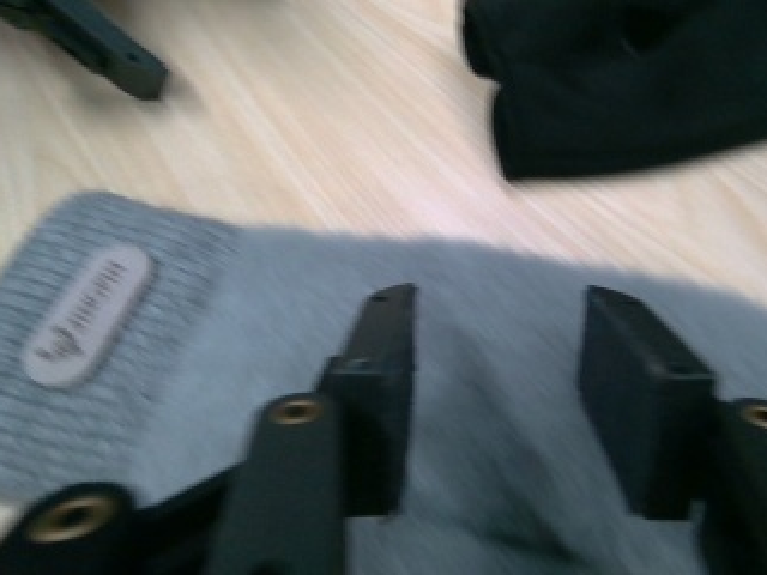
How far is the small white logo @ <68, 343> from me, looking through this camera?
15.3cm
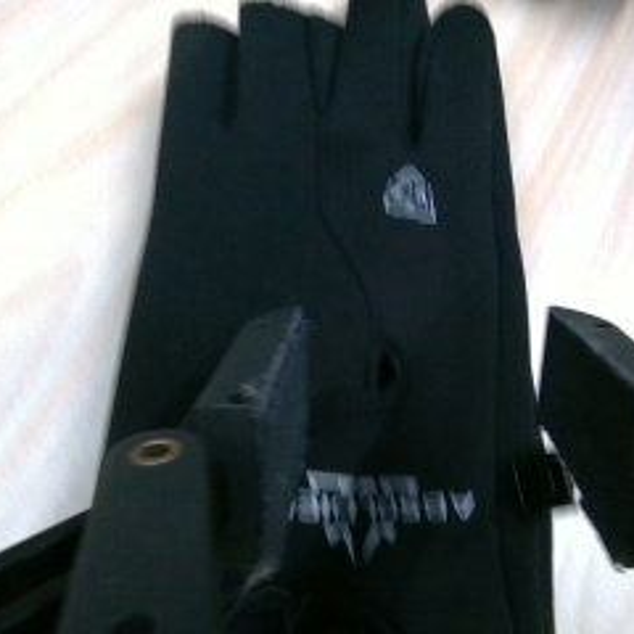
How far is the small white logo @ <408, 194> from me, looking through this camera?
17.5cm
